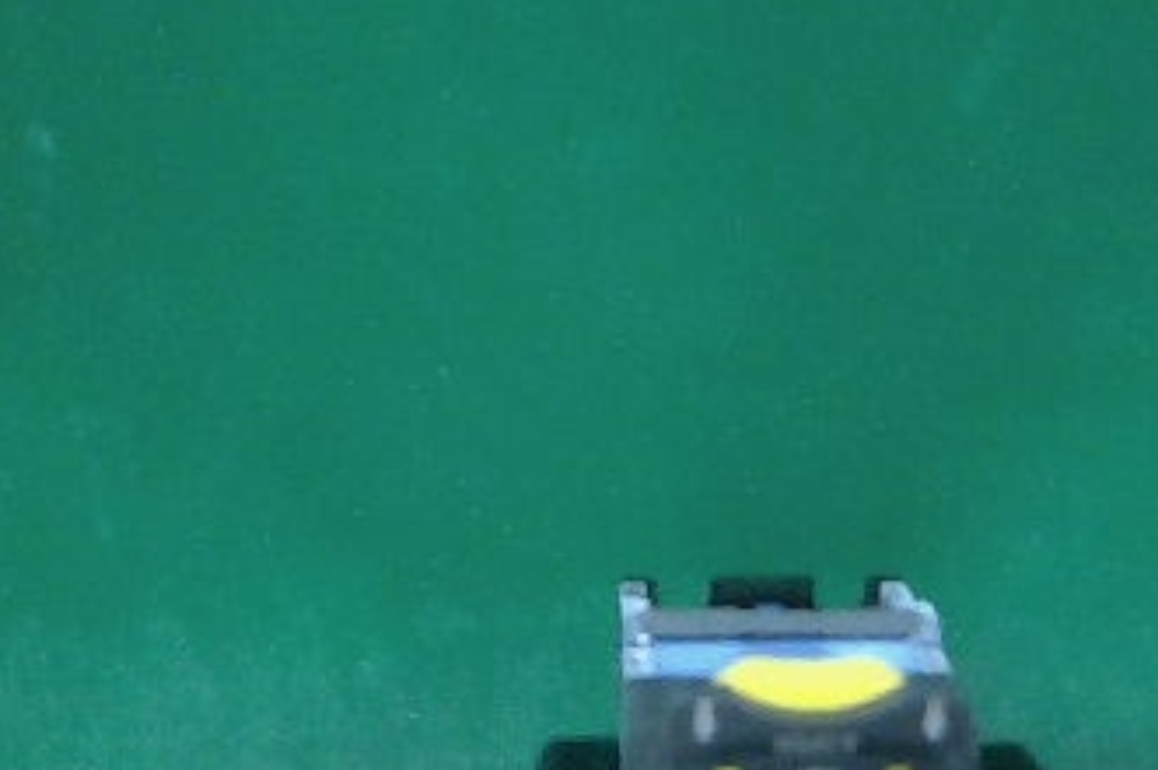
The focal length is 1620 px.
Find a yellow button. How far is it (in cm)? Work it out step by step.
Position in the image: (788, 684)
Edge pixels: (718, 684), (900, 684)
Apparent size = 900 - 718 = 182 px
Actual size ≈ 1.5 cm
Depth = focal length * actual size / apparent size = 1620 * 1.5 / 182 = 13.4 cm
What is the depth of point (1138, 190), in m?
0.18
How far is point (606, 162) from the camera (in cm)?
17.2
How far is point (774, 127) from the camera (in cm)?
17.3
